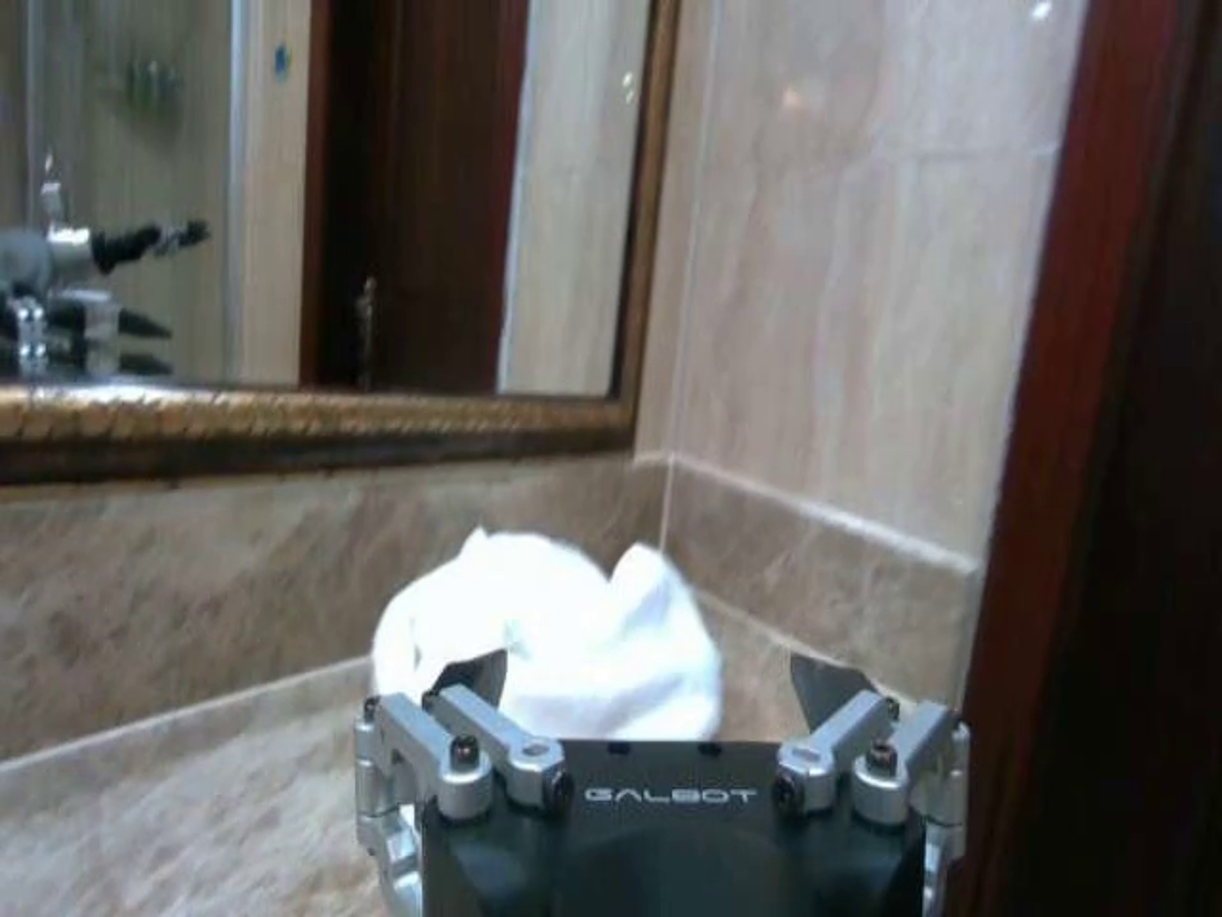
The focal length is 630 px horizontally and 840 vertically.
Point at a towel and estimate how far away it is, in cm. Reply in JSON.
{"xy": [556, 629], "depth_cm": 47.9}
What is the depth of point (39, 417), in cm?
36.2
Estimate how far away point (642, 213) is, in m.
0.690
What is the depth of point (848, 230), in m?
0.665
